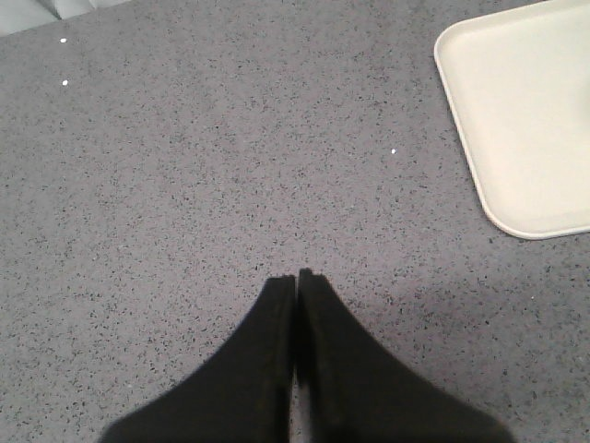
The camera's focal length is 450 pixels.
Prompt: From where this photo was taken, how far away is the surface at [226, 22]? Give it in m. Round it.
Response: Maybe 0.52 m.

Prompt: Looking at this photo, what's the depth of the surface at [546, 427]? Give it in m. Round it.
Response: Depth: 0.28 m.

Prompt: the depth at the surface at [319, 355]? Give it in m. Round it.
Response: Its depth is about 0.08 m.

